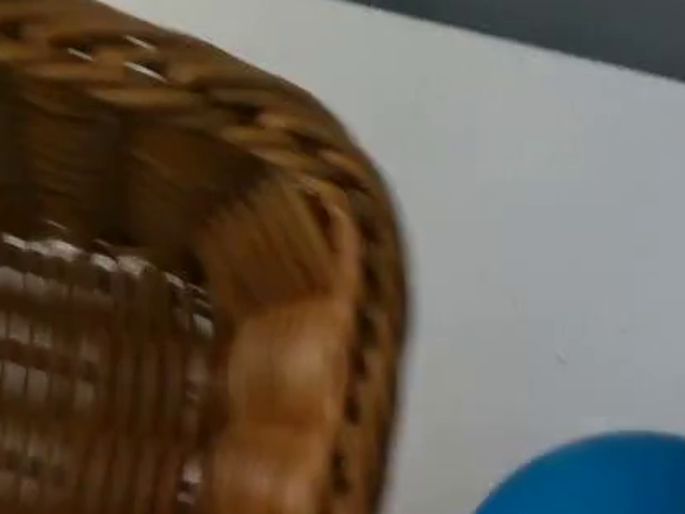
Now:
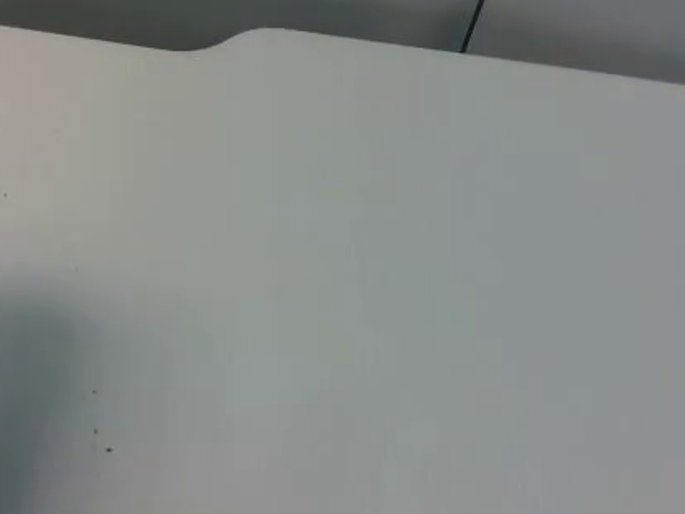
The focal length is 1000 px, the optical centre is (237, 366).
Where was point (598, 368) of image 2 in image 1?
out of view
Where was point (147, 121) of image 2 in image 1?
out of view
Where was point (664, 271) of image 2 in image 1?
out of view
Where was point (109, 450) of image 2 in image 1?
out of view
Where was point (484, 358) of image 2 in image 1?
out of view
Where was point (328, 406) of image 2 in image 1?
out of view
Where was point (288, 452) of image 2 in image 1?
out of view
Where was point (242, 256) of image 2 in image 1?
out of view
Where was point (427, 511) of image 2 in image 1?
out of view
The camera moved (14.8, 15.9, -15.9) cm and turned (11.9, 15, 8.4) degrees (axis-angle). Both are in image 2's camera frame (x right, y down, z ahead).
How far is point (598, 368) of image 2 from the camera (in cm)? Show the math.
In image 1: out of view, so can't triangulate
Depth by eye ≈ 52.4 cm
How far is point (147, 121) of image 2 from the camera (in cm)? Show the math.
In image 1: out of view, so can't triangulate
Depth by eye ≈ 58.0 cm
